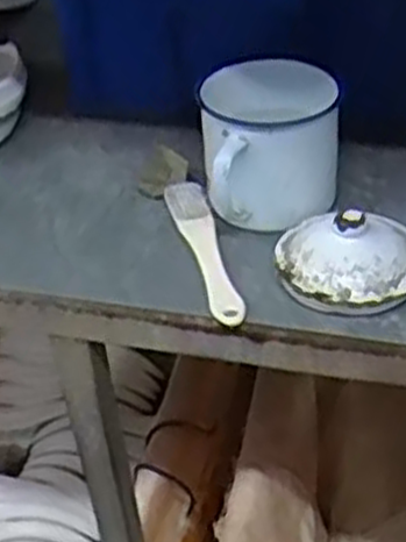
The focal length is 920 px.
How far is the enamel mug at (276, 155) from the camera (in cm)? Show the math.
Edge pixels: (265, 57), (265, 232)
True size across the line of sight ≈ 12.9 cm
Apparent size = 232 − 57 = 175 px
Distance from the camera = focal length × true size ÷ apparent size = 920 × 12.9 ÷ 175 = 67.8 cm
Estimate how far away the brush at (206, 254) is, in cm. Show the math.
Edge pixels: (178, 183), (237, 326)
True size across the line of sight ≈ 11.0 cm
Apparent size = √((237 − 178)² + (326 − 183)²) = 155 px
Distance from the camera = focal length × true size ÷ apparent size = 920 × 11.0 ÷ 155 = 65.3 cm
